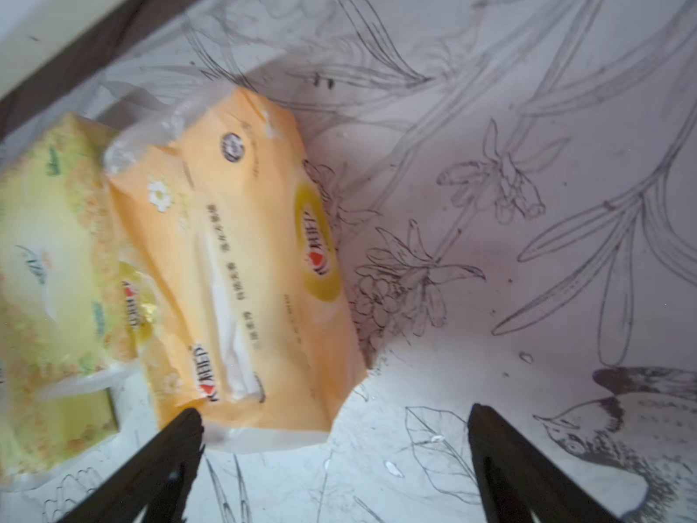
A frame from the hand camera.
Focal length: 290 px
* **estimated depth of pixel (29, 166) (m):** 0.157
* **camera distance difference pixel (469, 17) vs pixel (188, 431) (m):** 0.034
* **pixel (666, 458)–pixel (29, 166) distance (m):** 0.314
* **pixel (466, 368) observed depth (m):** 0.127
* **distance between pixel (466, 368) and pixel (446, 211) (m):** 0.062
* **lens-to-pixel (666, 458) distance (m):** 0.108
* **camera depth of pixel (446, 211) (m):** 0.127
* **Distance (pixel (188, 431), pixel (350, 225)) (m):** 0.096
